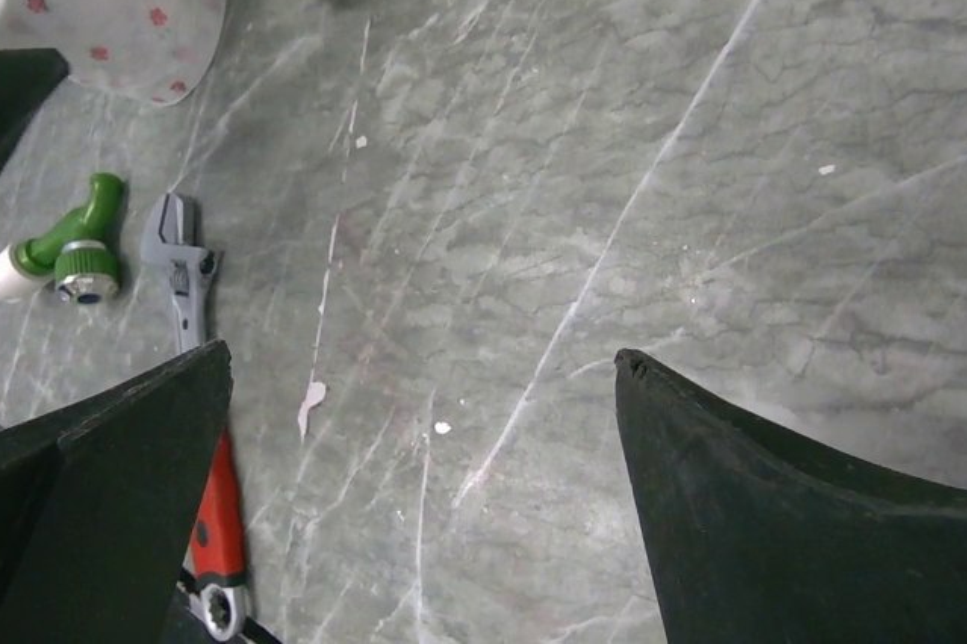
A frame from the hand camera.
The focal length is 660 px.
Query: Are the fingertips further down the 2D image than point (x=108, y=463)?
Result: no
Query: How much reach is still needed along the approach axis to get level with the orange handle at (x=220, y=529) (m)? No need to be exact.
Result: about 0.04 m
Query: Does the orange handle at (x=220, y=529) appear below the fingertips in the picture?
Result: yes
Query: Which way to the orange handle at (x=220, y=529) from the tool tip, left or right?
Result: left
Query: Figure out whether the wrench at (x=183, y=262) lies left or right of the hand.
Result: left
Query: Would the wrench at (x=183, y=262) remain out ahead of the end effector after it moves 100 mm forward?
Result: yes
